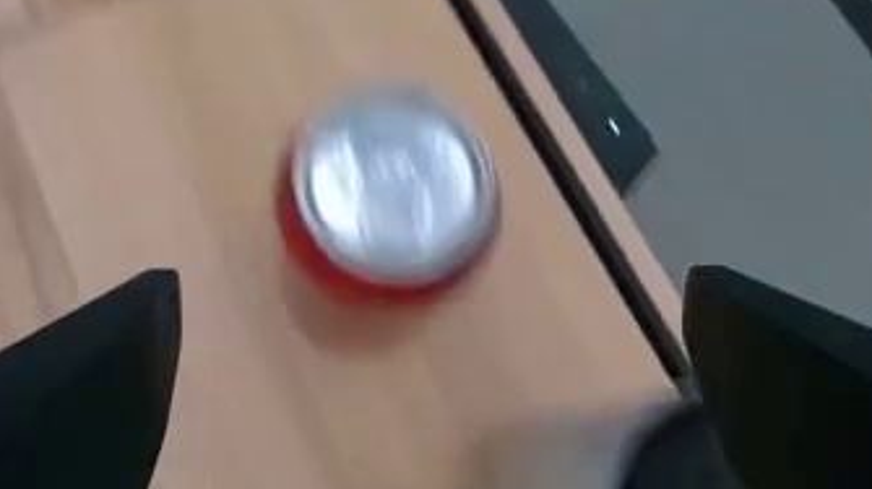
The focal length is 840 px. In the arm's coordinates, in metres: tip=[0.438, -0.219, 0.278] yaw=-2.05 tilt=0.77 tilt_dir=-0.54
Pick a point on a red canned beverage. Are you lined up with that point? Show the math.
Red canned beverage: pixel (389, 201)
Where the gripper would land if lowered vertically: (350, 442)
Gap right in the picture ≈ 0.004 m
Gap up in the picture ≈ 0.053 m
Picture right, in the arm's axes = (cos(yaw), sin(yaw)) = (cos(-2.05), sin(-2.05)) = (-0.461, -0.887)
Picture up, in the arm's axes = (-sin(yaw), cos(yaw)) = (0.887, -0.461)
Move = gap right × picture right + gap up × picture up = 0.004 × (-0.461, -0.887) + 0.053 × (0.887, -0.461) = (0.045, -0.028) m
New position = tip + move = (0.438, -0.219) + (0.045, -0.028) = (0.483, -0.247) m
Distance to move = √(0.045² + (-0.028)²) = 0.053 m
Lined up (within 0.02 m)? 0.053 ≥ 0.02, so no
